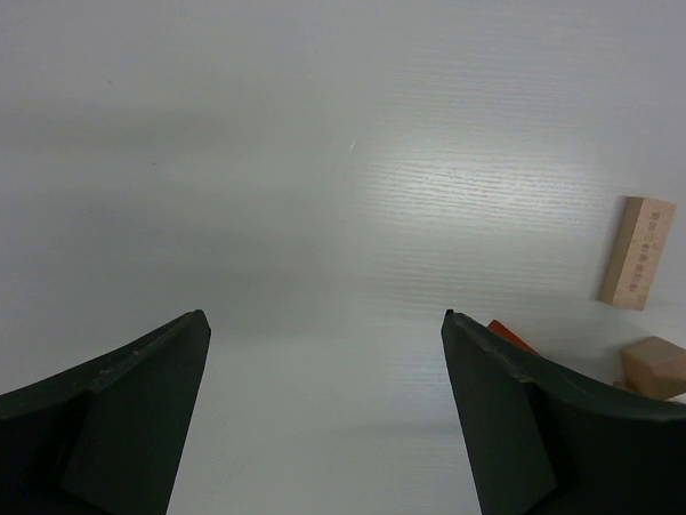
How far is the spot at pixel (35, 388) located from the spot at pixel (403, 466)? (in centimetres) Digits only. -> 29.4
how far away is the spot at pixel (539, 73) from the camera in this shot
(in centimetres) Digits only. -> 28.2
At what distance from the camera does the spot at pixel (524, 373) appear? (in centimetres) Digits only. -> 8.8
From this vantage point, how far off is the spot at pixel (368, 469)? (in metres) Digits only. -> 0.325
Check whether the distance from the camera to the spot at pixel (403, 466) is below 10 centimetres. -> no
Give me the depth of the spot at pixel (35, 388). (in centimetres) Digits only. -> 8.3
